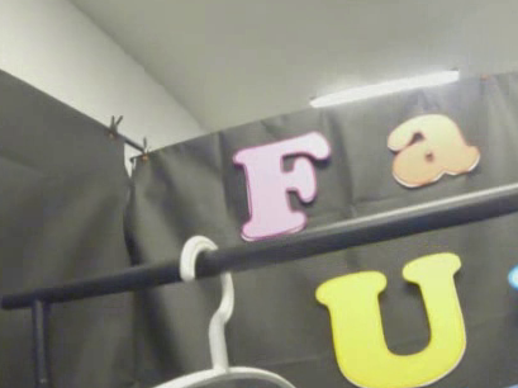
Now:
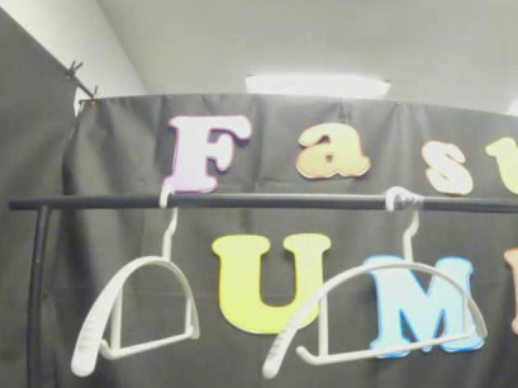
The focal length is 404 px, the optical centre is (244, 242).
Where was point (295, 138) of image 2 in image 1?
[383, 144]
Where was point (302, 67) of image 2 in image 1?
[360, 75]
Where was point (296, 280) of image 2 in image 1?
[429, 316]
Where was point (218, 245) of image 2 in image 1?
[323, 293]
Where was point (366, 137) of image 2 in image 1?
[464, 123]
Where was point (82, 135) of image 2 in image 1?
[140, 194]
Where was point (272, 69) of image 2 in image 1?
[334, 77]
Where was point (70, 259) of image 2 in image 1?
[151, 337]
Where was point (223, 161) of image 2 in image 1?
[306, 190]
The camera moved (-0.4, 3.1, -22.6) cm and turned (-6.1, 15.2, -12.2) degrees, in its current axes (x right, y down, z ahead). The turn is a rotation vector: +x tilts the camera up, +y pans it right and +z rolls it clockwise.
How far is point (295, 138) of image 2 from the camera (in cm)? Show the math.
In image 1: (383, 144)
Lens distortion: too large to triangulate
Depth ≈ 127.0 cm
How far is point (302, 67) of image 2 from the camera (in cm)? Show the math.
In image 1: (360, 75)
Lens distortion: too large to triangulate
Depth ≈ 266.0 cm
